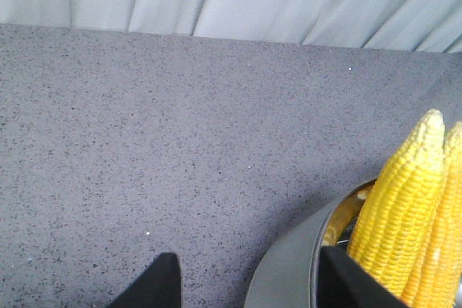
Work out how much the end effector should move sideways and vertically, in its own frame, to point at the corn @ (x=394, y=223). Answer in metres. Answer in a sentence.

Move the gripper 0.099 m to the right and 0.055 m down.

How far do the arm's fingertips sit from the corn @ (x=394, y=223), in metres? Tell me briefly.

approx 0.177 m

